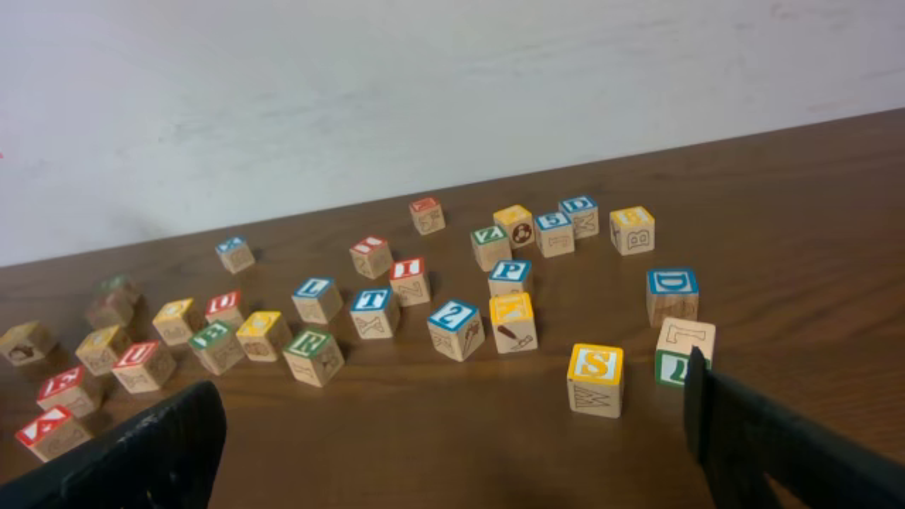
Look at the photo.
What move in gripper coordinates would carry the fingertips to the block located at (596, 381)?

right: 8.5 cm / down: 10.7 cm / forward: 14.0 cm

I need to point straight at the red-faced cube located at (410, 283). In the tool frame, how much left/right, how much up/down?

left: 3.5 cm / down: 12.1 cm

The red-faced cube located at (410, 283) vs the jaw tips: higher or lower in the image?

higher

